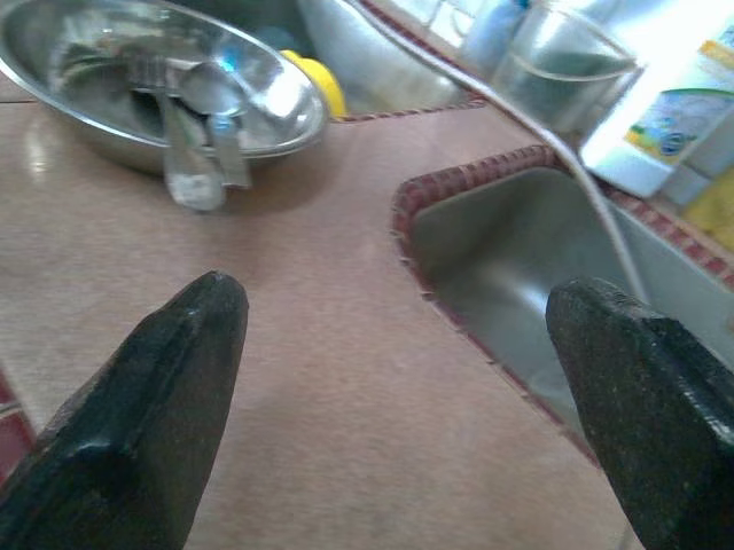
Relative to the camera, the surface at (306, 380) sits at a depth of 149 millimeters.
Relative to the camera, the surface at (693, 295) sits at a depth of 413 millimeters.
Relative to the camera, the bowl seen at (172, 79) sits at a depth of 233 millimeters.
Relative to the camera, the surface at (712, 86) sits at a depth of 363 millimeters.
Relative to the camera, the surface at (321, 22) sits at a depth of 587 millimeters.
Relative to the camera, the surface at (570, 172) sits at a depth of 432 millimeters.
